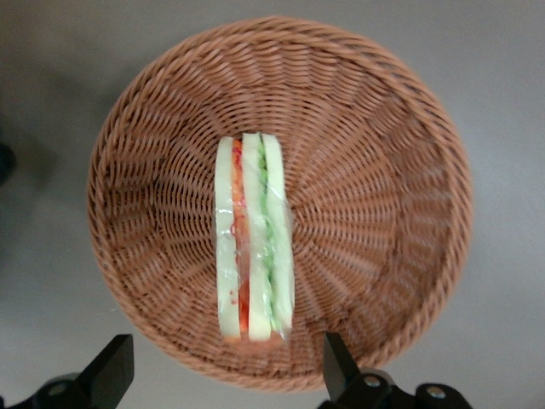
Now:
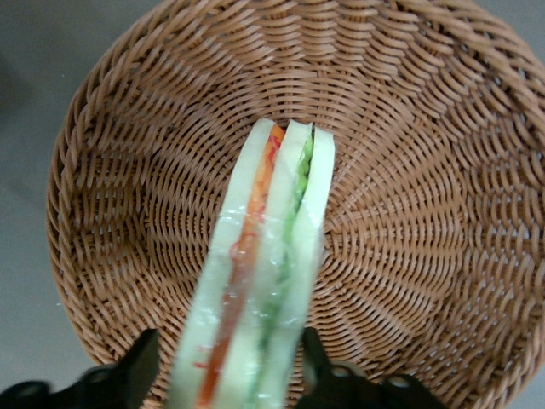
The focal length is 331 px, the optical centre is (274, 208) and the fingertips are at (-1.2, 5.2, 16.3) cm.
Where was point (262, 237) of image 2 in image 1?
[248, 216]
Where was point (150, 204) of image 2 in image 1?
[161, 218]
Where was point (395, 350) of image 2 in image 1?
[370, 287]
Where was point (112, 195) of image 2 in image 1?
[132, 217]
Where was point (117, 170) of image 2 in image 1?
[132, 199]
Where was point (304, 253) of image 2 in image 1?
[278, 217]
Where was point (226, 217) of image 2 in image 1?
[220, 210]
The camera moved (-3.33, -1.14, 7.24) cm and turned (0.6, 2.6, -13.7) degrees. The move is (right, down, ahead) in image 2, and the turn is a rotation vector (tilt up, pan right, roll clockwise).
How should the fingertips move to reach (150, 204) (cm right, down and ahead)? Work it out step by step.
Match in image 1: (161, 218)
Lens distortion: small
Without the rotation = (161, 218) rotated by (-0.6, -2.6, 13.7) degrees = (145, 192)
Shift in y = 192 − 204 = -12 px
Pixels from centre = 192 − 208 = -16 px
Depth = (focal length × move down − pixels from centre × move ahead) ÷ shift = (331 × (-1.14) − (-16) × 7.24) ÷ (-12) = (-377.34 − (-115.84)) ÷ (-12) = -261.5 ÷ (-12) = 21.8 cm
Right of the camera = (x − centre x) × depth ÷ focal length = (150 − 274) × 21.8 ÷ 331 = -8.2 cm
Down from the camera = (y − centre y) × depth ÷ focal length = (204 − 208) × 21.8 ÷ 331 = -0.3 cm
From the fingertips = (right, down, depth) − fingertips = (-8.2, -0.3, 21.8) − (-1.2, 5.2, 16.3) = (-7.0, -5.5, 5.5) cm
Between the fingers? no
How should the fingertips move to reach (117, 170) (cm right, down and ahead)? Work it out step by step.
Match in image 1: (132, 199)
Lens distortion: small
Without the rotation = (132, 199) rotated by (-0.6, -2.6, 13.7) degrees = (120, 166)
Shift in y = 166 − 170 = -4 px, too small to triangulate
Depth ≈ 20.7 cm
Right of the camera = (x − centre x) × depth ÷ focal length = (117 − 274) × 20.7 ÷ 331 = -9.8 cm
Down from the camera = (y − centre y) × depth ÷ focal length = (170 − 208) × 20.7 ÷ 331 = -2.4 cm
From the fingertips = (right, down, depth) − fingertips = (-9.8, -2.4, 20.7) − (-1.2, 5.2, 16.3) = (-8.6, -7.6, 4.4) cm
Between the fingers? no
